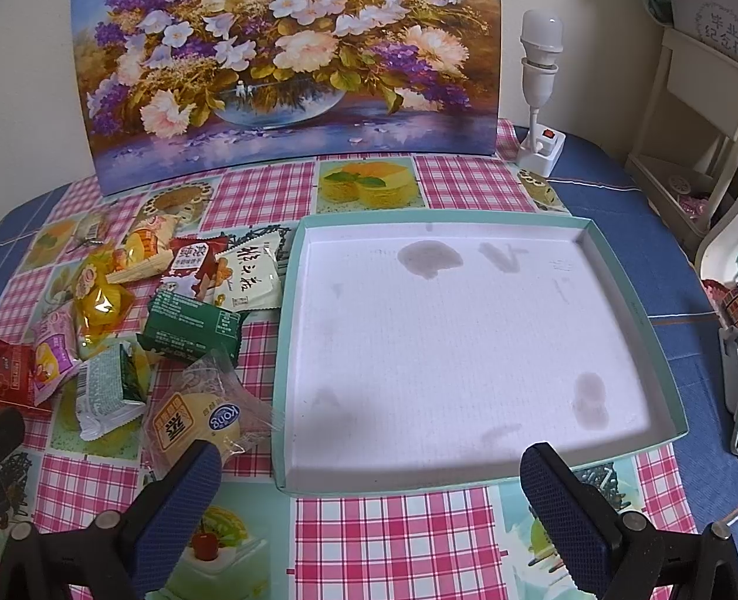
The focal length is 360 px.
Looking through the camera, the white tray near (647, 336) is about 23.6 centimetres away.
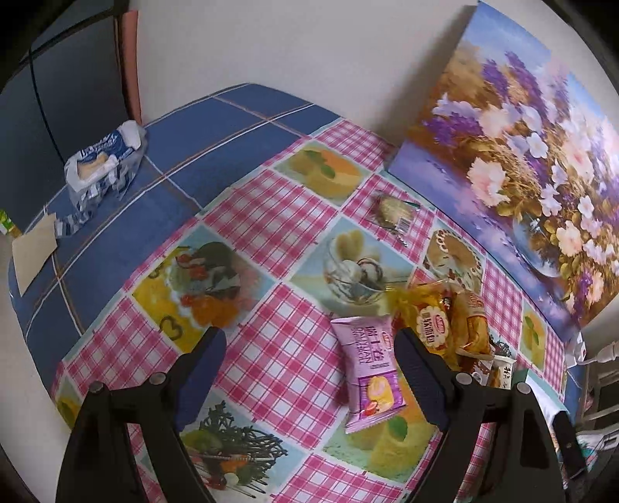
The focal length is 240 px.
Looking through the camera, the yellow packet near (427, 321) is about 21.0 centimetres away.
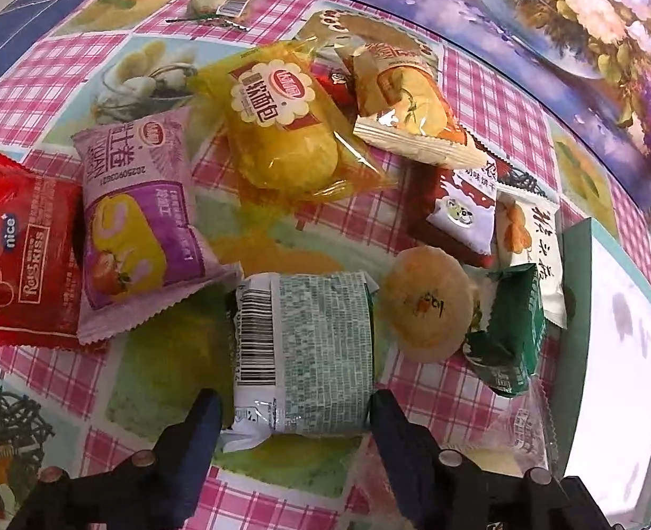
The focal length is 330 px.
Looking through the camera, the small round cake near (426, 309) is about 12.7 centimetres away.
